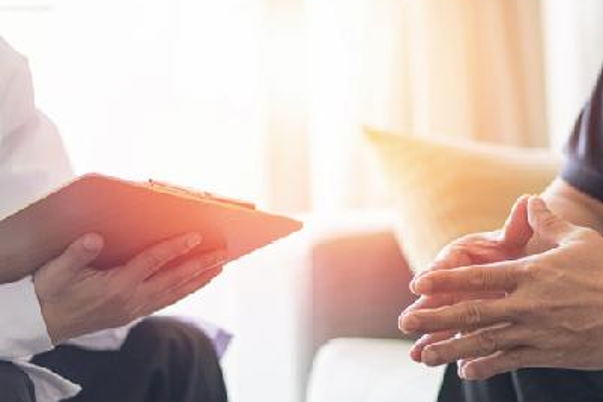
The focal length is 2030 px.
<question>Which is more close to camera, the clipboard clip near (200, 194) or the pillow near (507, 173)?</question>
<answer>clipboard clip</answer>
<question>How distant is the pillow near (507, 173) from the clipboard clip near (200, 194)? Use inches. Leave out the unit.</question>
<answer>27.3</answer>
